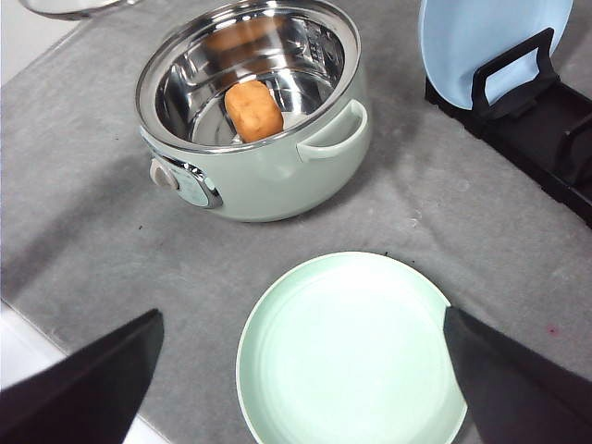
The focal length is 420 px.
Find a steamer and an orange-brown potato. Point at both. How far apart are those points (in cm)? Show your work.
Steamer: at (269, 157), depth ≈ 37.2 cm
Orange-brown potato: at (254, 110), depth ≈ 44.4 cm
Difference across the image ≈ 6.4 cm
Depth difference = 44.4 - 37.2 = 7.2 cm
Distance = sqrt(difference across the image^2 + depth difference^2) = sqrt(6.4^2 + 7.2^2) = 9.6 cm
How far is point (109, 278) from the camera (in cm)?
48.2
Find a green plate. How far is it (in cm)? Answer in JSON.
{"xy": [351, 351], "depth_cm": 37.7}
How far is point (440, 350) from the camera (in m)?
0.364
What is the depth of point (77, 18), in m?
0.821
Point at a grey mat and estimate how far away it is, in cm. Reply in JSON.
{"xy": [84, 223], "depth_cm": 53.6}
